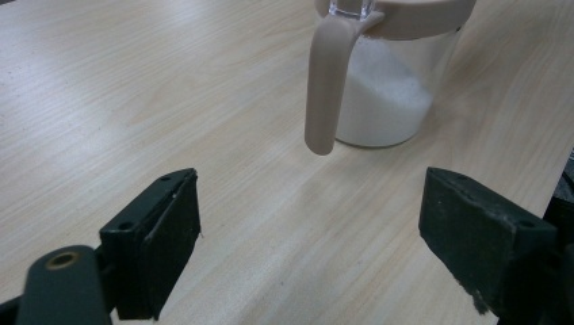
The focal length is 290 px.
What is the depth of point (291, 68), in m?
0.263
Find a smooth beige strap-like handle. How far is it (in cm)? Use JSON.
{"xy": [340, 30], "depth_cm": 11.9}
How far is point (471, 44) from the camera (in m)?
0.282
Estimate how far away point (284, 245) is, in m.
0.152
